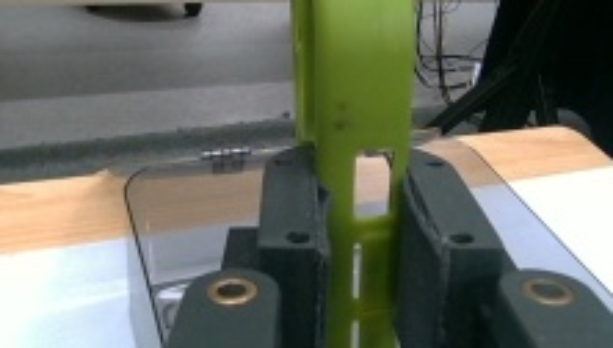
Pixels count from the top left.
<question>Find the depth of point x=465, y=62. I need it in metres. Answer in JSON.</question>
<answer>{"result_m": 2.07}</answer>
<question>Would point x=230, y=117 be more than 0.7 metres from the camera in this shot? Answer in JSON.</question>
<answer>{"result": true}</answer>
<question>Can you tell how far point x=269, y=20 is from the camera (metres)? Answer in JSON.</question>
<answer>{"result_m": 2.23}</answer>
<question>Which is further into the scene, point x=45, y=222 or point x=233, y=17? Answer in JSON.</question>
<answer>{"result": "point x=233, y=17"}</answer>
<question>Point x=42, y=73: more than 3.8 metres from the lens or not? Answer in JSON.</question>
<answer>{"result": false}</answer>
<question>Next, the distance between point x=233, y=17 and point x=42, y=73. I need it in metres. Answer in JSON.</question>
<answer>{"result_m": 0.75}</answer>
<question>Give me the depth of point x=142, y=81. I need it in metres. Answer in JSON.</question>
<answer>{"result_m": 1.76}</answer>
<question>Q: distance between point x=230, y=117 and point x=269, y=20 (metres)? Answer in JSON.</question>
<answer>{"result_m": 0.68}</answer>
